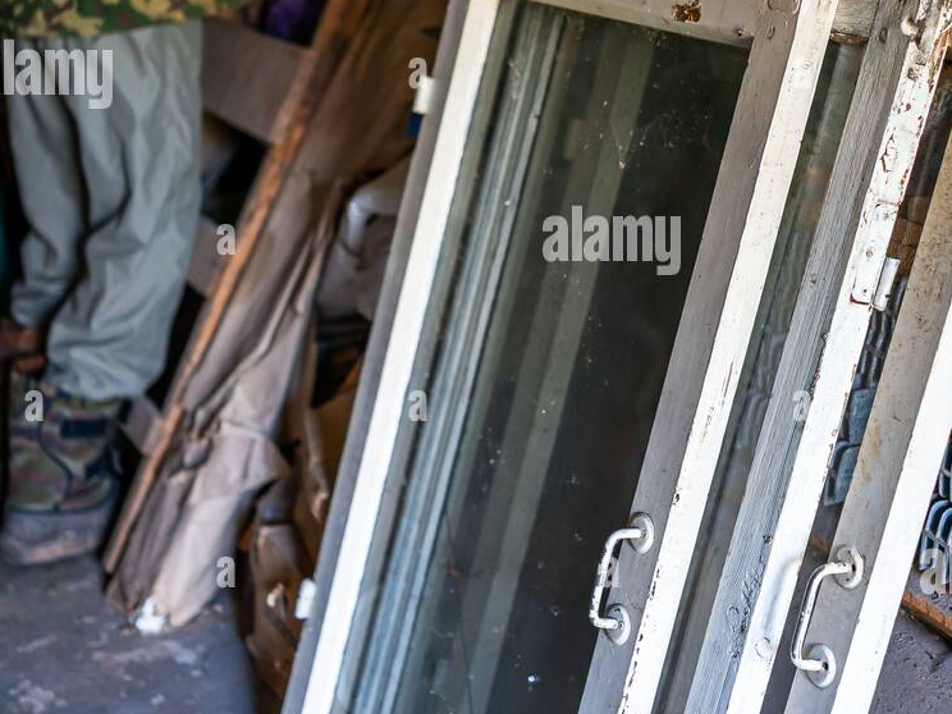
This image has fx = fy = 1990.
**Question:** Along the viewing direction, how far away is the white painted window frame at column 434, row 219?
**Answer:** 2.58 meters

**Question:** Tell me how far into the scene pixel column 94, row 415 sits, measured from the camera.
**Answer:** 3.33 meters

**Question:** Distance of the crumpled tarp at column 283, row 293 from the lens?
**Answer:** 3.20 meters

**Question:** Along the viewing direction, how far away is the sneaker at column 58, row 475?
**Answer:** 3.33 meters

